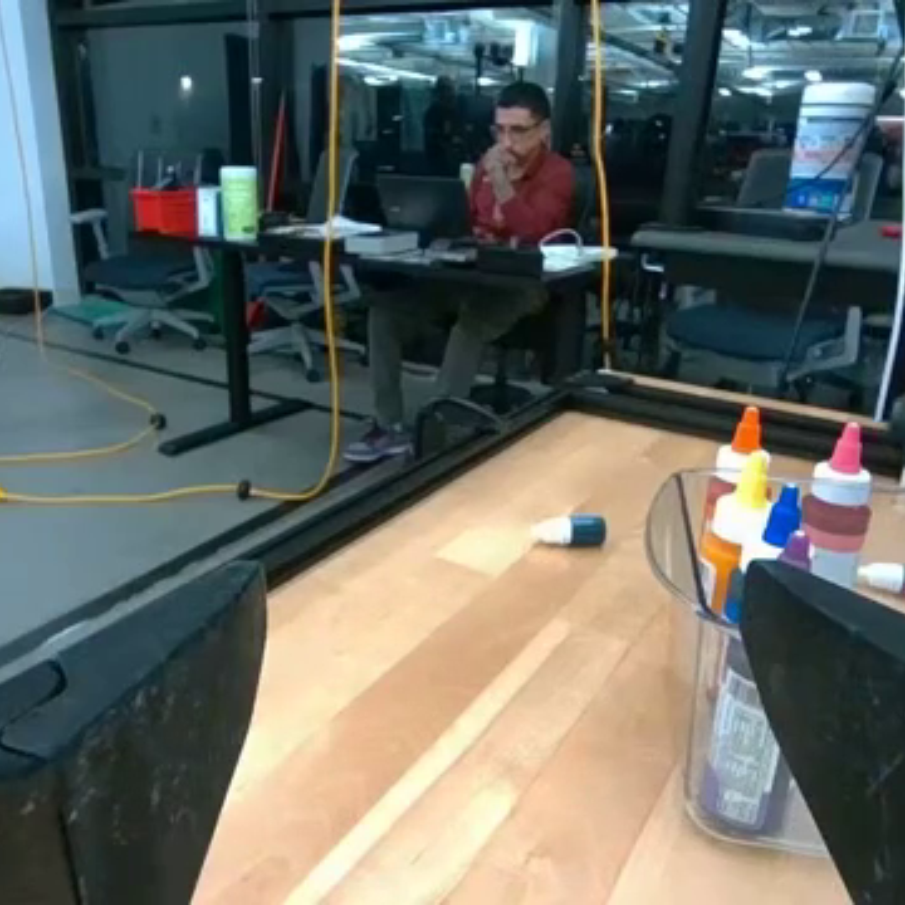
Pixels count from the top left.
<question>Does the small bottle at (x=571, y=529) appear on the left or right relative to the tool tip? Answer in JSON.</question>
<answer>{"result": "right"}</answer>
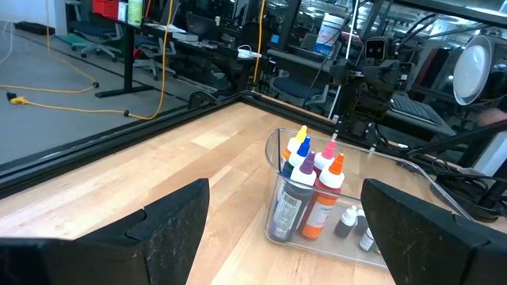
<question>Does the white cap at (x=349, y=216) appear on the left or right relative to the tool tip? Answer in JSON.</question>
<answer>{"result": "right"}</answer>
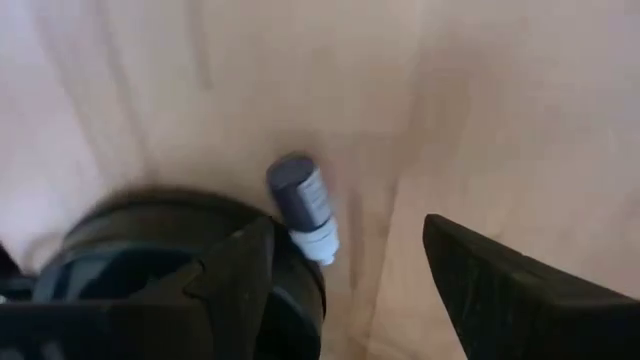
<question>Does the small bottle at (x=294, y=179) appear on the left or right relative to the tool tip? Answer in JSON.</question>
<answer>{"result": "left"}</answer>
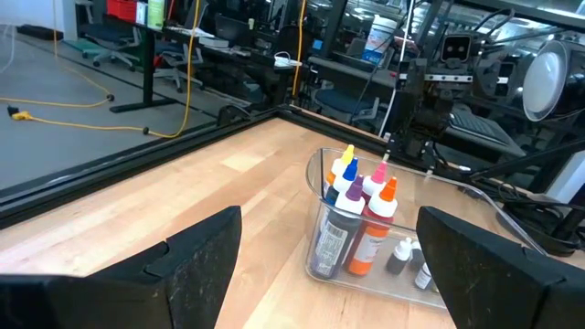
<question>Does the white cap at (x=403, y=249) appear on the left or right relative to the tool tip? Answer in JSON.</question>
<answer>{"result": "right"}</answer>
